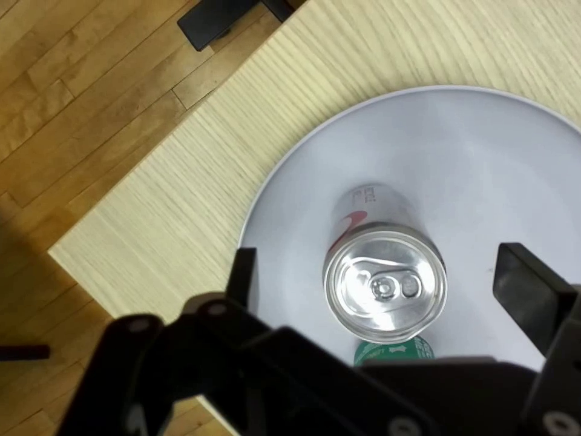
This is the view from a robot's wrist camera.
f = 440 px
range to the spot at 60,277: 112.7 cm
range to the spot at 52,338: 117.8 cm
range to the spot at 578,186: 27.4 cm
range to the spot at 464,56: 26.6 cm
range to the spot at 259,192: 28.1 cm
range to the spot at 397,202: 25.6 cm
